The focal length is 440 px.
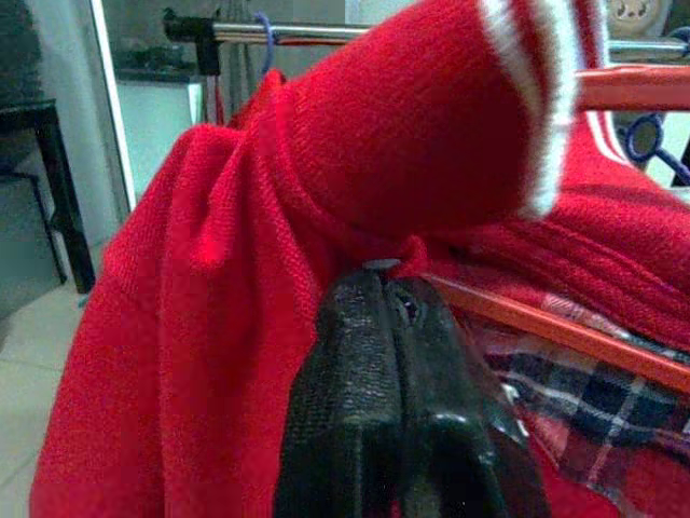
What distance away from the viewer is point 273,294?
0.098 m

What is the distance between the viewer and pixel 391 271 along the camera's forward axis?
0.291 ft

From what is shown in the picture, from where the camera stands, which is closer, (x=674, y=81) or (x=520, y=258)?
(x=674, y=81)

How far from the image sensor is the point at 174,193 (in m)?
0.095

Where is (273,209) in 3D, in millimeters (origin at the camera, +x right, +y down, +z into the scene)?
(-15, -10, 88)

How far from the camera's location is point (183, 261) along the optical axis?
0.312ft

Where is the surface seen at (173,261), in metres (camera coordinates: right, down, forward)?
(-0.039, 0.001, 0.097)

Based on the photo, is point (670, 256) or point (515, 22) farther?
point (670, 256)

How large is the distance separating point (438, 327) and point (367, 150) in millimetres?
32

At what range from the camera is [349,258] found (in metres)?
0.091

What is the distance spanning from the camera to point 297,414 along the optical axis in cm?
6.0

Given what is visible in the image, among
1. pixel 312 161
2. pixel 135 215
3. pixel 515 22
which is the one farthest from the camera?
pixel 135 215

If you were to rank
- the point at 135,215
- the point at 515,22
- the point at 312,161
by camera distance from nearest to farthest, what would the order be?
the point at 515,22
the point at 312,161
the point at 135,215

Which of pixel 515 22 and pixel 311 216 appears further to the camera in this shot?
pixel 311 216

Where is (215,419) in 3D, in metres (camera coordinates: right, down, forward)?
(-0.033, 0.040, 0.108)

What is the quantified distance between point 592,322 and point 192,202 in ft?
0.296

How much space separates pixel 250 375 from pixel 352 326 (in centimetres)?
4.9

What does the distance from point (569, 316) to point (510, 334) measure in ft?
0.060

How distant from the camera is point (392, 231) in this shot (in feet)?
0.284

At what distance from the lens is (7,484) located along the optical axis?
0.893 metres

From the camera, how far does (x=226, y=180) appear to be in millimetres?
92

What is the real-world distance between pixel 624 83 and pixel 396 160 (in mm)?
39

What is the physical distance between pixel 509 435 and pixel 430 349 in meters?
0.016
